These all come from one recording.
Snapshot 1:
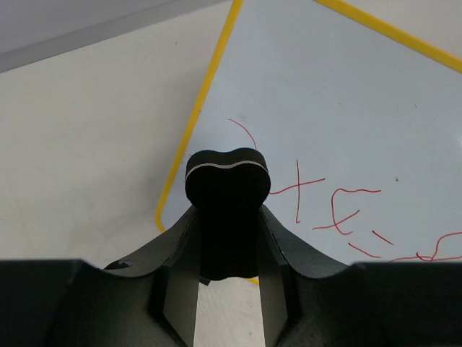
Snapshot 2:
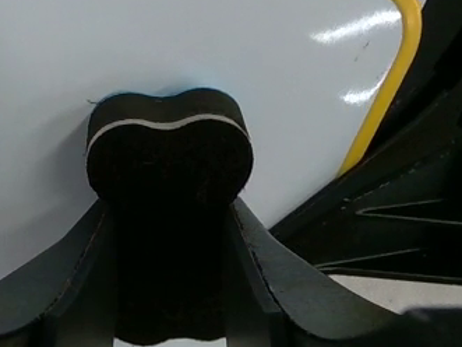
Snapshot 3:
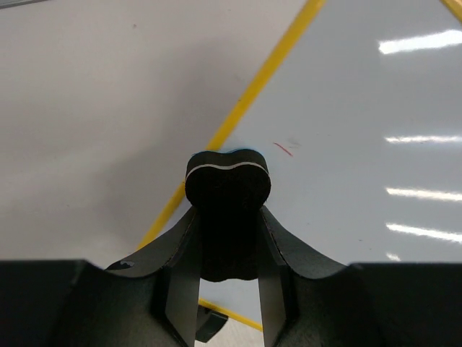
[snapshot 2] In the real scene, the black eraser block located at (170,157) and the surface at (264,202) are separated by 5.6 centimeters, point to point.
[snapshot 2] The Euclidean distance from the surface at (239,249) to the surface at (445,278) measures 11.8 centimeters.
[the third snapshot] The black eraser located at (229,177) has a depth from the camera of 12.2 centimeters.
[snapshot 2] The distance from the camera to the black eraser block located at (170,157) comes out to 12.3 centimeters.
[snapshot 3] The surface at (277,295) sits 6.5 centimeters from the camera.
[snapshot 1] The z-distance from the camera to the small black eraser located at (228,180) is 12.5 centimeters.
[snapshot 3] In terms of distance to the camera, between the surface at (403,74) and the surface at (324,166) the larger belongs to the surface at (324,166).
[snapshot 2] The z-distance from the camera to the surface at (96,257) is 10.0 centimeters.
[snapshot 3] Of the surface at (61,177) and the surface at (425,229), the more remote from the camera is the surface at (61,177).
